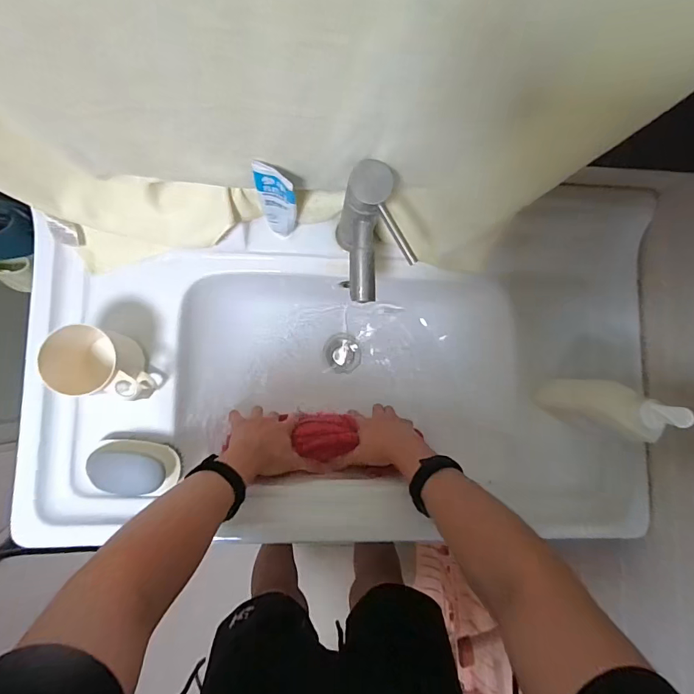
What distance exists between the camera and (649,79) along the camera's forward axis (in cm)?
25.0

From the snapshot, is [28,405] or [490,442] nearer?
[28,405]

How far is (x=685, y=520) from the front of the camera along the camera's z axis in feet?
1.703

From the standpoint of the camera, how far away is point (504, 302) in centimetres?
63.8

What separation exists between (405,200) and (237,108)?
0.928 ft

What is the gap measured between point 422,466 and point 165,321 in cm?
39.0

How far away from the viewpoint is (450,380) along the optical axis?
2.253 feet

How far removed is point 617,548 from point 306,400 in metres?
0.516

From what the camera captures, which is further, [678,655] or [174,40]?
[678,655]

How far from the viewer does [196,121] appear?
1.175ft

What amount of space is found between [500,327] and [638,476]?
0.885 ft

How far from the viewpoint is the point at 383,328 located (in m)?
0.722

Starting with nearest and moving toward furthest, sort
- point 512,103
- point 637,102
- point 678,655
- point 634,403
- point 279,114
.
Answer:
point 637,102
point 512,103
point 279,114
point 634,403
point 678,655

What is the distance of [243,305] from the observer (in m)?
0.675

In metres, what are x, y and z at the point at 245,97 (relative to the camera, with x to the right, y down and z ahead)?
(-0.078, -0.193, 0.328)

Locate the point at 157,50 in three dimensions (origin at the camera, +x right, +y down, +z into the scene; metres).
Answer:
(-0.123, -0.193, 0.277)

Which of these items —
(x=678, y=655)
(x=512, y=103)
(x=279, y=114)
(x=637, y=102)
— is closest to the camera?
(x=637, y=102)

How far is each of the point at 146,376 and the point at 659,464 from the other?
684 mm

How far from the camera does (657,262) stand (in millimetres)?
572

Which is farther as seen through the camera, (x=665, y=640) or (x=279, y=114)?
(x=665, y=640)

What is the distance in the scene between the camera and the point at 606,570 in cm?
64.6

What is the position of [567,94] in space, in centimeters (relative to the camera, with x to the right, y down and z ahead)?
(14.8, -17.0, 28.4)

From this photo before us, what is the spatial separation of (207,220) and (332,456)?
361 mm
